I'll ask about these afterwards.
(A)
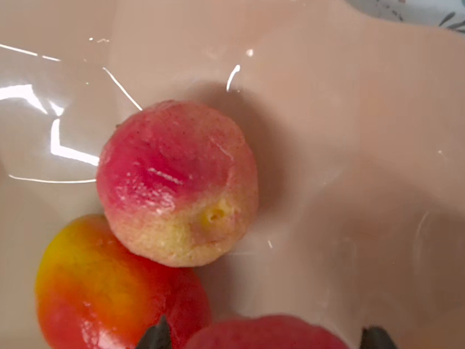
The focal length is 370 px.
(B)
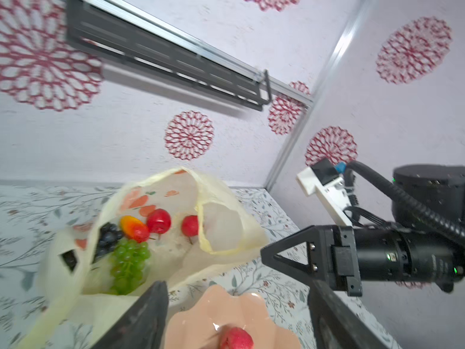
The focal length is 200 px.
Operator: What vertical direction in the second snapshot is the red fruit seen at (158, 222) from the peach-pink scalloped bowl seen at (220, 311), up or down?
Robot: up
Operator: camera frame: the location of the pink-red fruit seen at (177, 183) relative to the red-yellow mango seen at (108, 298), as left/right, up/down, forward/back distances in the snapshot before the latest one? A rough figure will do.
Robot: 0.03 m to the right, 0.04 m up, 0.01 m back
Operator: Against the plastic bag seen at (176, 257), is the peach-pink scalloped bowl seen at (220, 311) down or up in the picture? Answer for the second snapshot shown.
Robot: down
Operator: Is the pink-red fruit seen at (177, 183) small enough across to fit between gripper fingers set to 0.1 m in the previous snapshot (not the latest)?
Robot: yes
